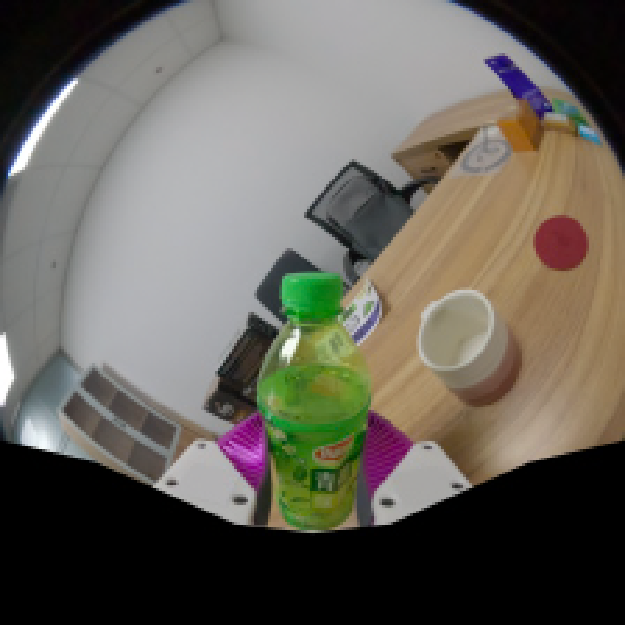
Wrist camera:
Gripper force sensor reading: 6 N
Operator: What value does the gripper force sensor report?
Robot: It reports 6 N.
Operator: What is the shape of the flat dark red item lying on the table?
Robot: The flat dark red item is round.
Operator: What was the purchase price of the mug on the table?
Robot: The photo cannot show that.
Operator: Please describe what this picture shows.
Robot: The picture shows a gripper holding a plastic bottle of green liquid beside a wooden table with a mug on it, with office chairs and a pale wall in the background.
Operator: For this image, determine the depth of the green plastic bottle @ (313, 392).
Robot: Roughly 0.092 m.
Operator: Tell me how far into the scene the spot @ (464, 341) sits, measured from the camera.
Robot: Roughly 0.205 m.
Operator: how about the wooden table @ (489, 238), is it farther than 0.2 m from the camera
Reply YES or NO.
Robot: YES.
